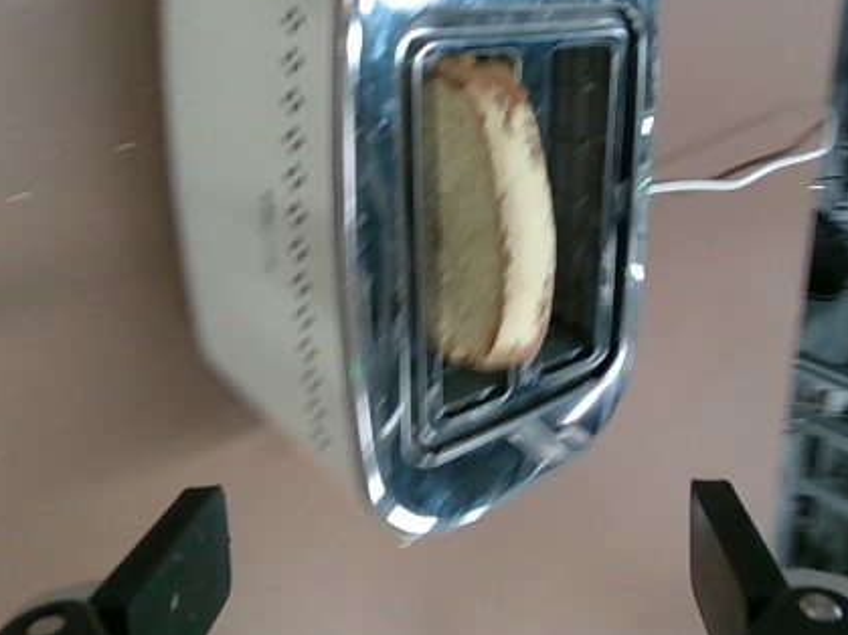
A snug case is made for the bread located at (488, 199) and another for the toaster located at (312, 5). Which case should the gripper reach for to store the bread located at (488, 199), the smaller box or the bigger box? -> The smaller box
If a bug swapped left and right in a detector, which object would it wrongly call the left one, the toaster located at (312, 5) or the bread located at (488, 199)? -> The bread
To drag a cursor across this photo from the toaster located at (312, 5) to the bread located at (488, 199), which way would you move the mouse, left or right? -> Right
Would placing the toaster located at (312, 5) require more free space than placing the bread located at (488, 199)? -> Yes
